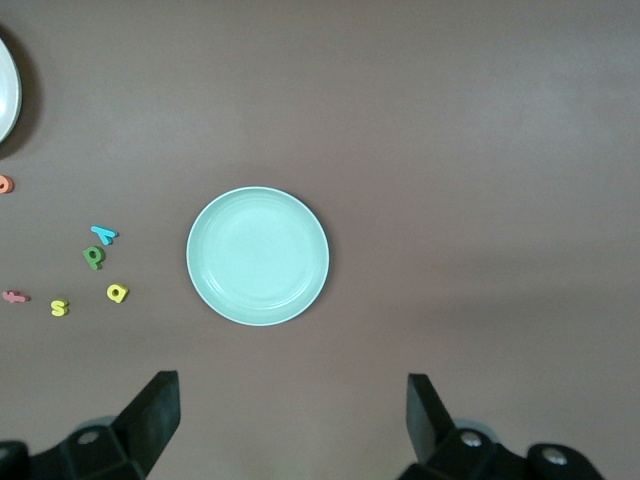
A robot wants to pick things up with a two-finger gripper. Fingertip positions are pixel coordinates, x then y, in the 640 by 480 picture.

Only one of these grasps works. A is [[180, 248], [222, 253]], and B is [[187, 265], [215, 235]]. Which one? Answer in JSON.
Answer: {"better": "A", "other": "slips"}

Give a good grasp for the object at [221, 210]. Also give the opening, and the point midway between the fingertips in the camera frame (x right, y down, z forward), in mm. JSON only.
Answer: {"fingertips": [[183, 244], [219, 249]], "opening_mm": 52, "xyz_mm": [-174, 8, 557]}

